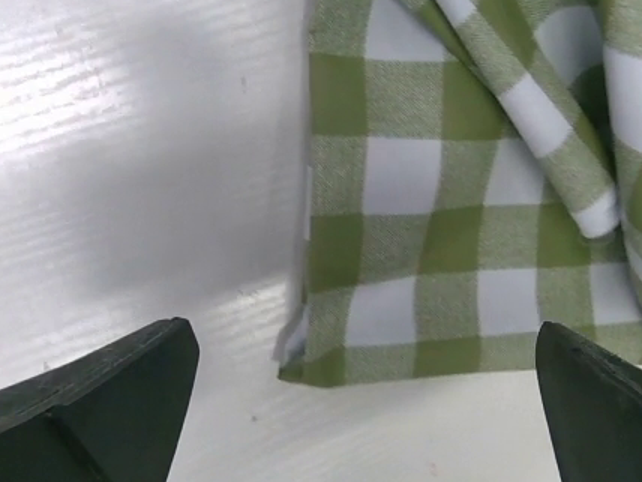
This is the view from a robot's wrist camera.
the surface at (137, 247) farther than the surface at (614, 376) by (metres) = 0.09
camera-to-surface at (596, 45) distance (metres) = 0.19
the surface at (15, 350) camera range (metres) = 0.19
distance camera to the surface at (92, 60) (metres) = 0.17
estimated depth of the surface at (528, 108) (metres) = 0.19
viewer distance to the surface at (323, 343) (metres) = 0.20
